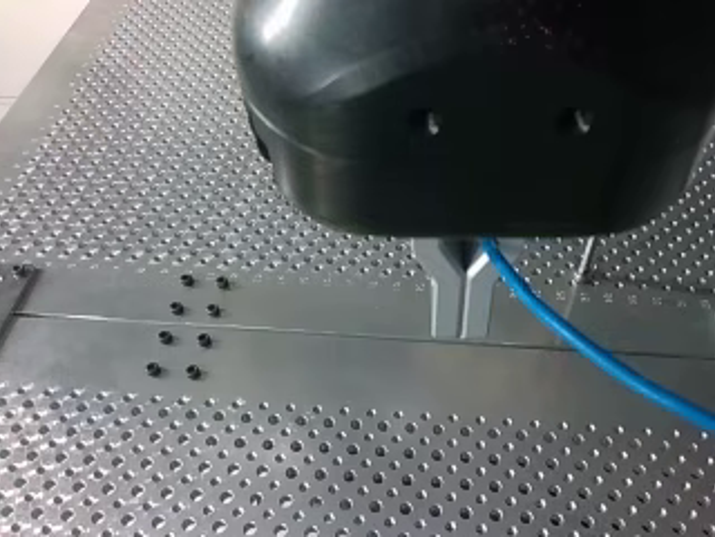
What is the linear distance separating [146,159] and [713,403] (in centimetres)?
56.2

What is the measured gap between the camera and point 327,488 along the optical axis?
18.08 inches

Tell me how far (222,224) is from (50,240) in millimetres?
149

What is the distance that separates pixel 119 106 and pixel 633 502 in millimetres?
639

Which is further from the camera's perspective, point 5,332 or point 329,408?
point 5,332

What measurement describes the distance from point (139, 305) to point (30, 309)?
8.7 centimetres

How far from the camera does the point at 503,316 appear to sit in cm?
55.1

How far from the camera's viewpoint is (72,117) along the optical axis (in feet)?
2.466

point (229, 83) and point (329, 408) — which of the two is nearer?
point (329, 408)

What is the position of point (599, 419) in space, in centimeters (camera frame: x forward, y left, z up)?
(48.4, -17.8, -11.1)

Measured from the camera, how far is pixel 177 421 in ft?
1.643

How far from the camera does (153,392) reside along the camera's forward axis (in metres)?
0.518

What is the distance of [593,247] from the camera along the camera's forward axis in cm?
55.0

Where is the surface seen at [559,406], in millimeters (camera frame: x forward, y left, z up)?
(494, -150, -102)

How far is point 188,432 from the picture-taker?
1.618 ft

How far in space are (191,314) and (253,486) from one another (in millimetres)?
164

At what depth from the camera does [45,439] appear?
496 mm

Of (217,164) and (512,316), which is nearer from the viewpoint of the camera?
(512,316)

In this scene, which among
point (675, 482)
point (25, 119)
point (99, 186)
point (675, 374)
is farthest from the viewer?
point (25, 119)

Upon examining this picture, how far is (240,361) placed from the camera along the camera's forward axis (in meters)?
0.533

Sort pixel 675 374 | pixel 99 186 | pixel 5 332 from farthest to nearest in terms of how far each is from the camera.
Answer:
pixel 99 186
pixel 5 332
pixel 675 374

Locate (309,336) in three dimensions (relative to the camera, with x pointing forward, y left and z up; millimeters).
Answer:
(546, 38, -55)

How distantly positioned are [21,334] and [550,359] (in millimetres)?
418
